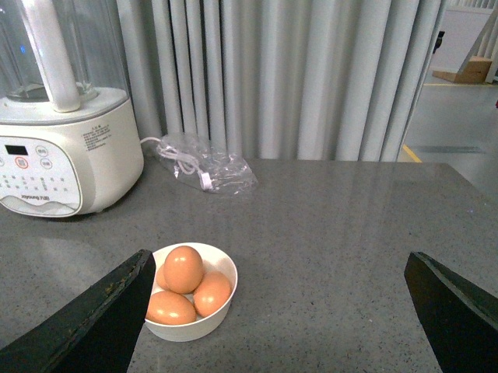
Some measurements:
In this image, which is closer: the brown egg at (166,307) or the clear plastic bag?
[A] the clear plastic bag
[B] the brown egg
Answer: [B]
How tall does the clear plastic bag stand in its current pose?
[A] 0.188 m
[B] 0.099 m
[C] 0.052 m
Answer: [C]
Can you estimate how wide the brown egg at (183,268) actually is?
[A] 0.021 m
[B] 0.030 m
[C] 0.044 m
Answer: [C]
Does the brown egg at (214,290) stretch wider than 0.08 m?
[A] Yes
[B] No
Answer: [B]
